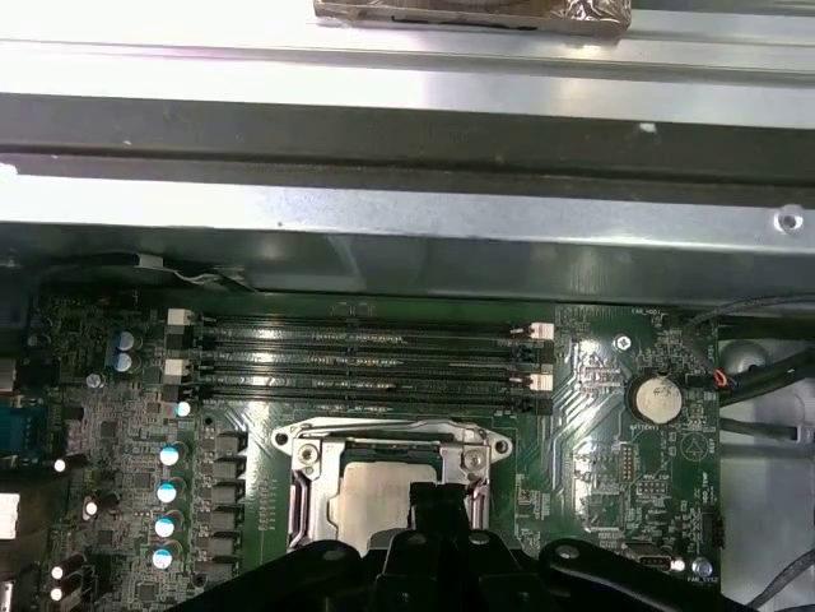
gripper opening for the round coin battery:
1 in
